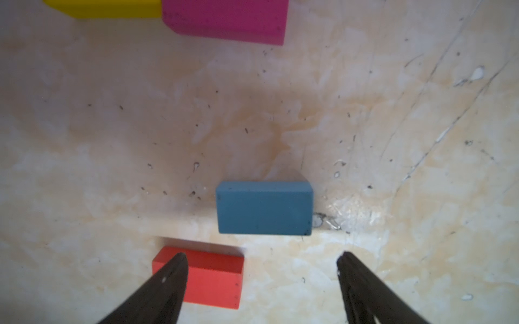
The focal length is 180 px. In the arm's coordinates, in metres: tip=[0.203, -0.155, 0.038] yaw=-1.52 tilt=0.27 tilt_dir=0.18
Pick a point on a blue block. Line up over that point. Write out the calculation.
Blue block: pixel (256, 207)
Where the gripper would land: (263, 241)
Error right in the image ≈ -0.004 m
Error up in the image ≈ 0.021 m
Image right, in the arm's axes = (cos(yaw), sin(yaw)) = (cos(-1.52), sin(-1.52)) = (0.051, -0.999)
Image up, in the arm's axes = (-sin(yaw), cos(yaw)) = (0.999, 0.051)
Move = error right × image right + error up × image up = -0.004 × (0.051, -0.999) + 0.021 × (0.999, 0.051) = (0.021, 0.005) m
Goal = tip + move = (0.203, -0.155) + (0.021, 0.005) = (0.224, -0.150) m
Length of the move = √(0.021² + 0.005²) = 0.022 m
Lined up before the move (within 0.02 m)? 0.022 ≥ 0.02, so no
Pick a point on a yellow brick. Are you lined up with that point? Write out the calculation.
Yellow brick: pixel (109, 11)
Where the gripper would land: (263, 241)
Error right in the image ≈ -0.080 m
Error up in the image ≈ 0.120 m
Image right, in the arm's axes = (cos(yaw), sin(yaw)) = (cos(-1.52), sin(-1.52)) = (0.051, -0.999)
Image up, in the arm's axes = (-sin(yaw), cos(yaw)) = (0.999, 0.051)
Move = error right × image right + error up × image up = -0.080 × (0.051, -0.999) + 0.120 × (0.999, 0.051) = (0.116, 0.086) m
Goal = tip + move = (0.203, -0.155) + (0.116, 0.086) = (0.319, -0.069) m
Length of the move = √(0.116² + 0.086²) = 0.144 m
Lined up (within 0.02 m)? 0.144 ≥ 0.02, so no
